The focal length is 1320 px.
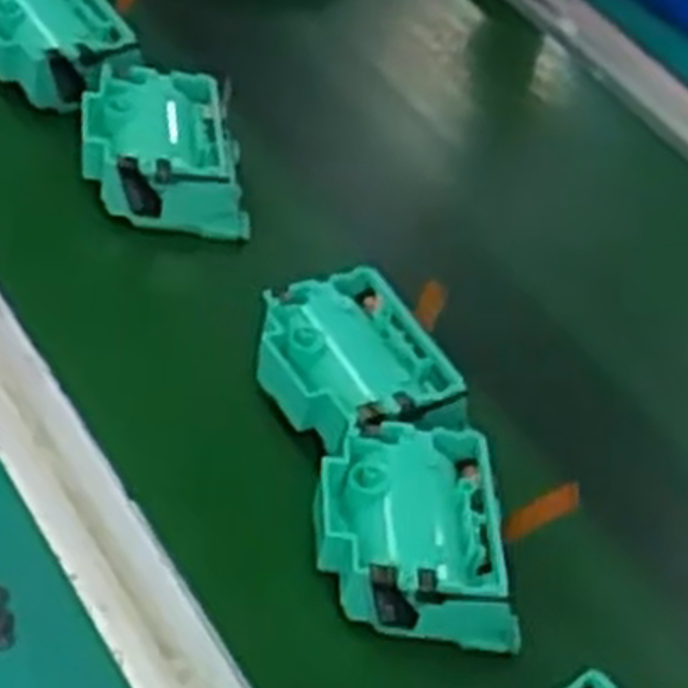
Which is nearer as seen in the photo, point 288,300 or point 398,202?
point 288,300

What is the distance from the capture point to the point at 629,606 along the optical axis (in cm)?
52.9

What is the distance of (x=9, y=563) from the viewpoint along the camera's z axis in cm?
45.6

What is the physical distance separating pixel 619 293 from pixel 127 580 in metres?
0.341

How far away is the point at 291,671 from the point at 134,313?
0.206 meters

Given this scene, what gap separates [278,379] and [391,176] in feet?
0.687

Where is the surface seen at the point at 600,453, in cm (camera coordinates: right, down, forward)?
(11.2, 4.9, 59.0)

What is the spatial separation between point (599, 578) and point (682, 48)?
0.468 meters

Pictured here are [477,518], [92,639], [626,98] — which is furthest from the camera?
[626,98]

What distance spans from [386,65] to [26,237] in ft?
0.824

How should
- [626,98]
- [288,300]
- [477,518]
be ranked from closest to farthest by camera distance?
1. [477,518]
2. [288,300]
3. [626,98]

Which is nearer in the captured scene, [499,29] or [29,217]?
[29,217]

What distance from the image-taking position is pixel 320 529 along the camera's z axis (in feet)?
1.575

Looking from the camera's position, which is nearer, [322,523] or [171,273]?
[322,523]

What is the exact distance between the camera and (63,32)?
2.184 ft

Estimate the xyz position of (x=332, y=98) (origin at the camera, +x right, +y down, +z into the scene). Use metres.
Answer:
(-0.007, -0.132, 0.728)

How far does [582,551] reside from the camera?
1.777 feet

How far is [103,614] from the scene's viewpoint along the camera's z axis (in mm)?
452

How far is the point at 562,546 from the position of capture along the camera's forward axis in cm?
54.0

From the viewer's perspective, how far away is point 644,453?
1.970 feet

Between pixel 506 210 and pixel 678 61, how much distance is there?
0.786 ft

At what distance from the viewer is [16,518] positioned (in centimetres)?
47.1

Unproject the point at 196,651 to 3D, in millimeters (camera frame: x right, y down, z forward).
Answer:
(-51, 106, 449)
